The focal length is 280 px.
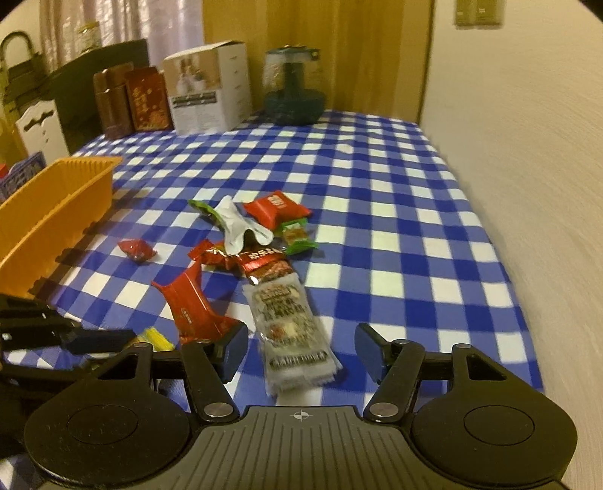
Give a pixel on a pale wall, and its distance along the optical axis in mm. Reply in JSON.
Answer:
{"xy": [528, 150], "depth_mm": 196}

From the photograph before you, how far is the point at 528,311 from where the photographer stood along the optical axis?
0.194 meters

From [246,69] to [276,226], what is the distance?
47.0cm

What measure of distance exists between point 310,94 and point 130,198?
373mm

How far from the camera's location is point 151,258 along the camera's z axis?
0.257 meters

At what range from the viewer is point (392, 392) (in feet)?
0.207

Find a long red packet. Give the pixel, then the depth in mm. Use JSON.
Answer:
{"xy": [192, 305], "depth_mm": 176}

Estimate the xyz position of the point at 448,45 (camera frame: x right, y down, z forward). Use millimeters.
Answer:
(269, -392, 346)

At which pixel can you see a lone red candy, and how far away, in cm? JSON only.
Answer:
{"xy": [136, 248], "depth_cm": 24.3}

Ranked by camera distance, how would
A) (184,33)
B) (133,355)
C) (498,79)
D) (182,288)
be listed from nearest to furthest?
(133,355) → (182,288) → (498,79) → (184,33)

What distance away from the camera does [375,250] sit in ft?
0.858

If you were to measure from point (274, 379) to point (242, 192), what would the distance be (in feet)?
0.817

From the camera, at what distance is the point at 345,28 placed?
441 mm

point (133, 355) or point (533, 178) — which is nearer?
point (133, 355)

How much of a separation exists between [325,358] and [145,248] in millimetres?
201

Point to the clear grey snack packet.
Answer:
(290,328)

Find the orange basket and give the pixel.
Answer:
(56, 210)

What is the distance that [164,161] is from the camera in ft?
1.412

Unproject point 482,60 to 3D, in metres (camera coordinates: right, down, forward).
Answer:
(0.249, -0.276, 0.250)

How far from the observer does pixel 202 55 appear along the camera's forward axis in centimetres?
39.6

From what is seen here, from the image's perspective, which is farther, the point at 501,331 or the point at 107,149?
the point at 107,149

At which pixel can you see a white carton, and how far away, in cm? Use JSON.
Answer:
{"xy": [211, 90], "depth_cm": 44.7}

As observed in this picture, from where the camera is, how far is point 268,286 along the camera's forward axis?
0.205 metres
